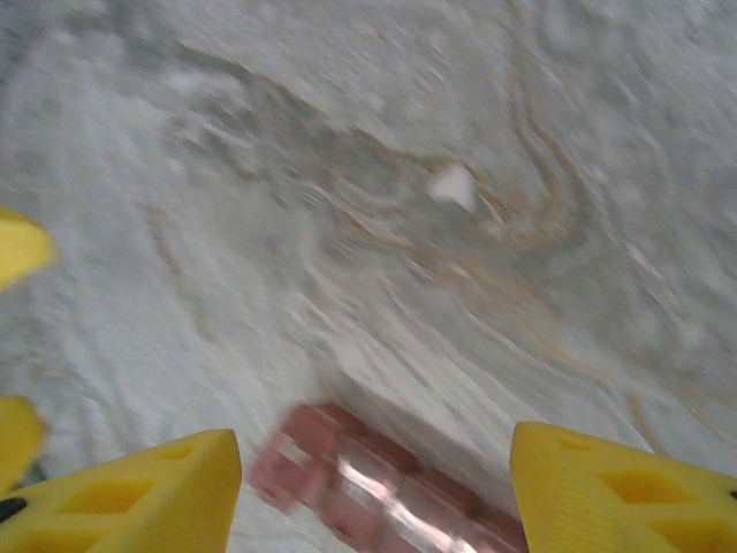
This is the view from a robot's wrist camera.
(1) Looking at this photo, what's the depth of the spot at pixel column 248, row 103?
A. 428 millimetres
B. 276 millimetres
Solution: B. 276 millimetres
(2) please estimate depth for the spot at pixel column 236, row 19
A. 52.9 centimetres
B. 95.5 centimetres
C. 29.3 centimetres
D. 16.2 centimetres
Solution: C. 29.3 centimetres
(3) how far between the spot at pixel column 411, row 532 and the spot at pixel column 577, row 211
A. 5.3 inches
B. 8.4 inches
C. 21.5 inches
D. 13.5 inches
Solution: A. 5.3 inches
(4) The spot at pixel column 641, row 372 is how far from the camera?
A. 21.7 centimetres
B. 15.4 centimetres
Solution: B. 15.4 centimetres
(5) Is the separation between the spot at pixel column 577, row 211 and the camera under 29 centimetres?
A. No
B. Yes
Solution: B. Yes
